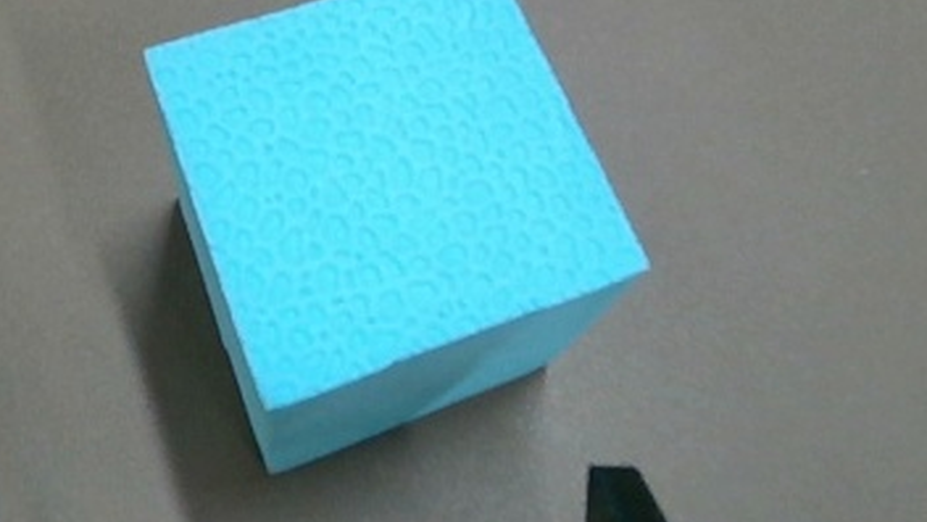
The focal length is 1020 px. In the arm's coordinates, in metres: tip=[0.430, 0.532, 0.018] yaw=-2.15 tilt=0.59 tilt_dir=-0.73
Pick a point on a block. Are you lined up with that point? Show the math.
Block: pixel (401, 206)
Going straight down, the gripper lands at: (292, 506)
Gap right in the picture ~ 0.013 m
Gap up in the picture ~ 0.035 m
Picture right, in the arm's axes = (cos(yaw), sin(yaw)) = (cos(-2.15), sin(-2.15)) = (-0.547, -0.837)
Picture up, in the arm's axes = (-sin(yaw), cos(yaw)) = (0.837, -0.547)
Move = gap right * picture right + gap up * picture up = 0.013 * (-0.547, -0.837) + 0.035 * (0.837, -0.547) = (0.022, -0.030) m
Goal = tip + move = (0.430, 0.532) + (0.022, -0.030) = (0.452, 0.502) m
Distance to move = sqrt(0.022**2 + (-0.030)**2) = 0.037 m
Lined up (within 0.02 m)? 0.037 >= 0.02, so no
